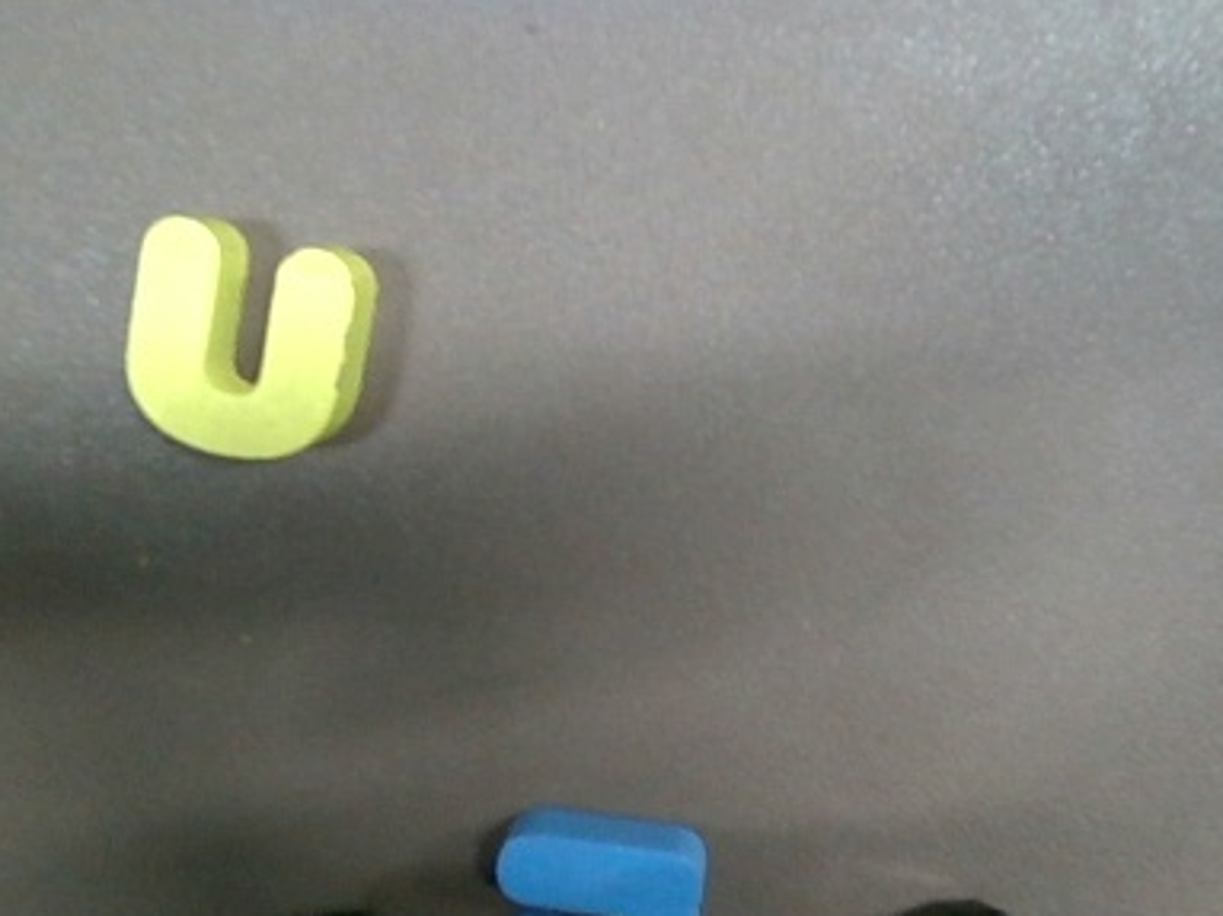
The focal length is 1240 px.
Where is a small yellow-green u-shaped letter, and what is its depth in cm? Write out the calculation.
Pixel: (186, 384)
Opposite edges: (131, 323), (367, 365)
Size in pixels = sqrt((367 - 131)^2 + (365 - 323)^2) = 240 px
Real size ≈ 2.5 cm
Distance = focal length * real size / size in pixels = 1240 * 2.5 / 240 = 12.9 cm
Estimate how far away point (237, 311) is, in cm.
13.8
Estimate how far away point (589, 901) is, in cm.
14.4
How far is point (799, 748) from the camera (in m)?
0.15
